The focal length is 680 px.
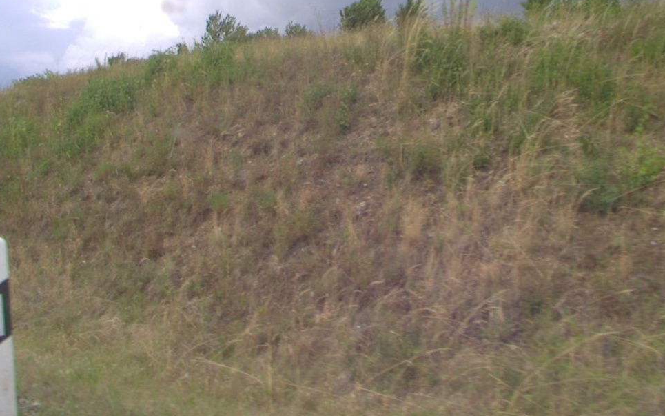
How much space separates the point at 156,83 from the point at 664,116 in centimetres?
902

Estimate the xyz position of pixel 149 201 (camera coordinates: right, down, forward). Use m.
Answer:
(-2.35, -0.09, 8.80)

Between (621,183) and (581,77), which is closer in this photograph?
(621,183)

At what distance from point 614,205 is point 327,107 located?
13.0ft

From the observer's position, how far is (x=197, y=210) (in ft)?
27.5

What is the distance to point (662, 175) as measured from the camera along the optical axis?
235 inches

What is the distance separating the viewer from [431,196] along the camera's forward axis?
6856 mm

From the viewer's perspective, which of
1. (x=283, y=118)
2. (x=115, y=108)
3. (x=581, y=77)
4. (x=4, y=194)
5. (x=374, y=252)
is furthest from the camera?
(x=115, y=108)

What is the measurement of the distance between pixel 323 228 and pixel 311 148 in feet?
5.39

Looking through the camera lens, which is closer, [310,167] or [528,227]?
[528,227]

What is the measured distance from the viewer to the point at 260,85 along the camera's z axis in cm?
1050

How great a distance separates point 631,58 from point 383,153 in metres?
2.96

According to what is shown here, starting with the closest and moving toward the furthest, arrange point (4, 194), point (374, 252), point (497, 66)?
point (374, 252) < point (497, 66) < point (4, 194)

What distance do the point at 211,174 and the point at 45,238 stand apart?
99.9 inches

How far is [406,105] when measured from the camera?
8.22 metres

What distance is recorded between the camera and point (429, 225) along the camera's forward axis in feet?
21.4

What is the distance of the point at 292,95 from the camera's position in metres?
9.78

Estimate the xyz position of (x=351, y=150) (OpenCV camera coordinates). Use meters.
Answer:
(0.23, -0.67, 8.12)

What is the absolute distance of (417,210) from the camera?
6.45 m

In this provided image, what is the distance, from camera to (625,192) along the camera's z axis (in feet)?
19.1

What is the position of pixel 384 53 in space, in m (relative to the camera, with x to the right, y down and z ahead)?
(0.73, -2.11, 9.47)

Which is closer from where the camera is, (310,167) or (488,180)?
(488,180)

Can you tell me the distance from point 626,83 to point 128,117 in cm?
823
